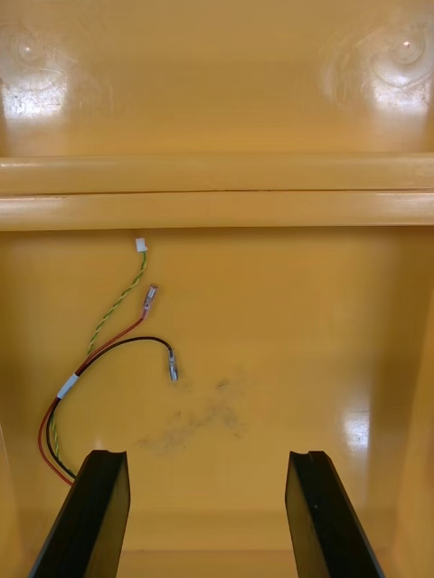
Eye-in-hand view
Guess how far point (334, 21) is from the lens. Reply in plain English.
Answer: Point (334, 21) sits about 7.4 inches away.
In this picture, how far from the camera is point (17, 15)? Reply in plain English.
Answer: Looks like 7.4 inches.
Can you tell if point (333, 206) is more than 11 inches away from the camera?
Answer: No
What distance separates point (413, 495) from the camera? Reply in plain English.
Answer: It's about 10.2 inches away.
